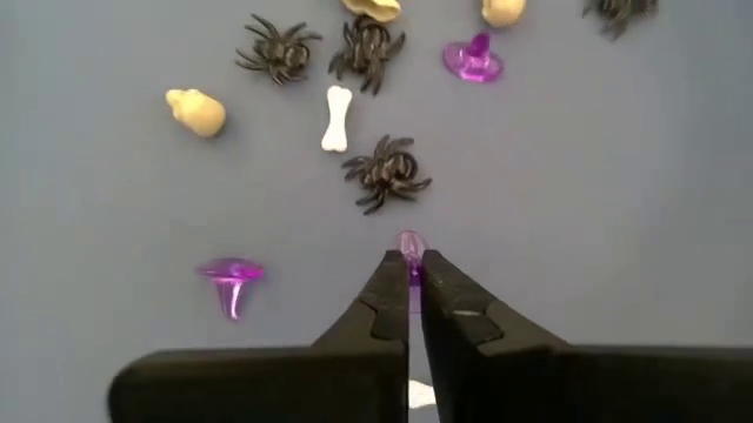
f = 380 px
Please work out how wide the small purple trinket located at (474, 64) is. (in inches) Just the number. 0.8
